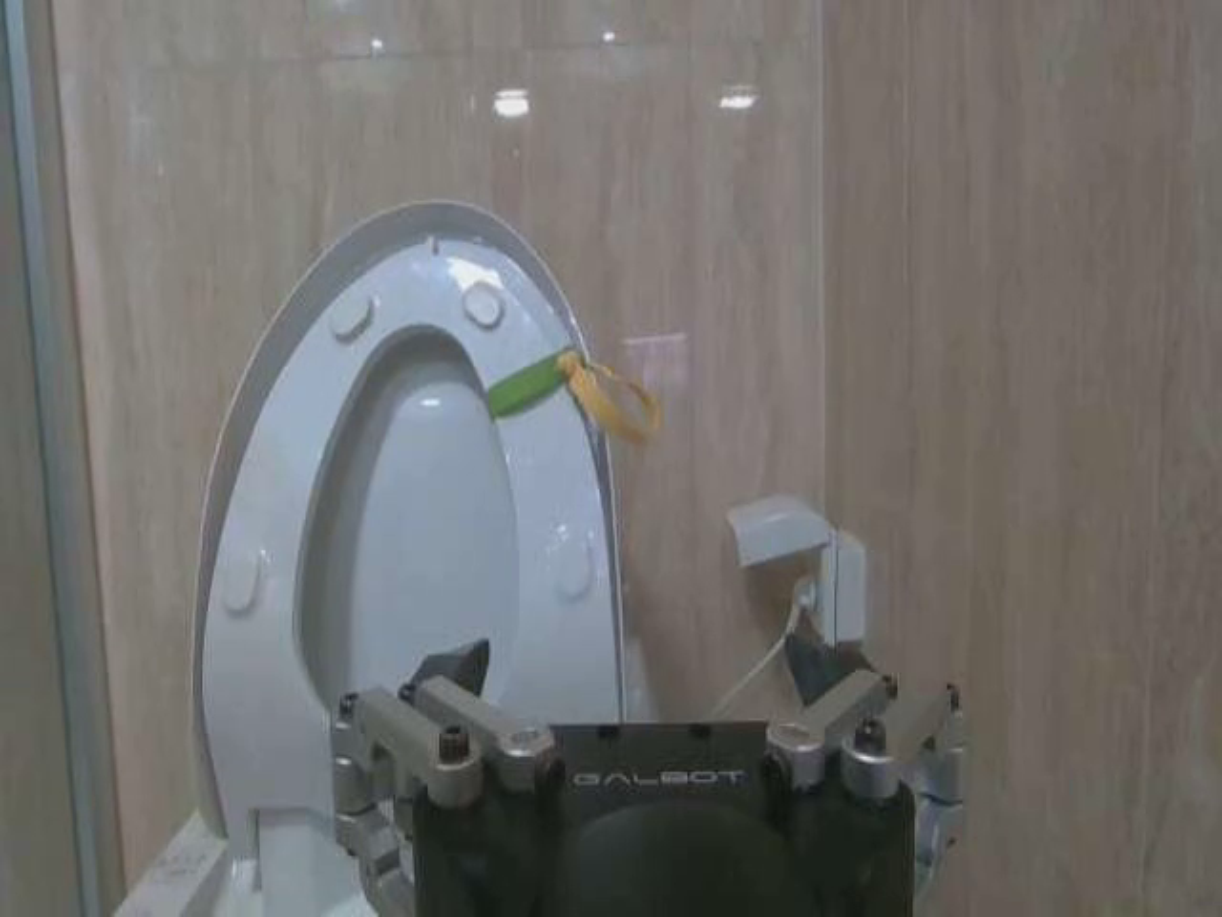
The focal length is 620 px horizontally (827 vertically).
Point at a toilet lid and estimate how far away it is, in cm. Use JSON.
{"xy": [388, 526], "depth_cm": 59.4}
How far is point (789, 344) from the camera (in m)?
0.873
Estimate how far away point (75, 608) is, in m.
0.862
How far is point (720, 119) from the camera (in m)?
0.867
